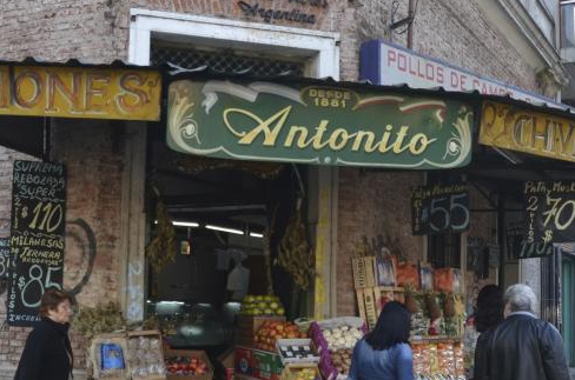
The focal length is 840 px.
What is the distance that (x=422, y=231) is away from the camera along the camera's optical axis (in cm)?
935

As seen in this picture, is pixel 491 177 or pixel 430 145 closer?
pixel 430 145

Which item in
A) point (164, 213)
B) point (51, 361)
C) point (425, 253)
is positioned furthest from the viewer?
point (425, 253)

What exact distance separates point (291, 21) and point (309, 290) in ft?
9.09

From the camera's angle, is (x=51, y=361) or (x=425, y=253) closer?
(x=51, y=361)

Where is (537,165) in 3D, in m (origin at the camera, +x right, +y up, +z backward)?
(2.65, 0.25, -9.33)

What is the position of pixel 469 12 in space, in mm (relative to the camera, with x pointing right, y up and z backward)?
(2597, 2555, -12630)

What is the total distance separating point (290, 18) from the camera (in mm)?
8753

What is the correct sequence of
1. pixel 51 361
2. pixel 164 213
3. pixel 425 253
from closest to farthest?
pixel 51 361
pixel 164 213
pixel 425 253

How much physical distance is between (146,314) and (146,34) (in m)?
2.88

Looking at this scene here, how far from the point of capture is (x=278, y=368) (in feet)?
26.3

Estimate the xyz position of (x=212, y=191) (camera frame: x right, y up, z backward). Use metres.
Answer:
(-0.97, -0.02, -10.79)

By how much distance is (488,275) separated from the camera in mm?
13061

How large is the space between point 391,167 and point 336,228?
159 centimetres

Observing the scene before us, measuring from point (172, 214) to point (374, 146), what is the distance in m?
4.74

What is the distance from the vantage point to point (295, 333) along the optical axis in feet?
27.0

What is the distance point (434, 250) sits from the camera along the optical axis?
36.5 ft

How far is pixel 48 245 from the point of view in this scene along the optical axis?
7.86 metres

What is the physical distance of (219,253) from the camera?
11.2 m

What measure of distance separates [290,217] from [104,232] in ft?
7.02

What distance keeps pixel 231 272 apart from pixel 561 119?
4.65 meters

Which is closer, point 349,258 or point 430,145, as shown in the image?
point 430,145

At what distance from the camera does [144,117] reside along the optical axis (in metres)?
6.36
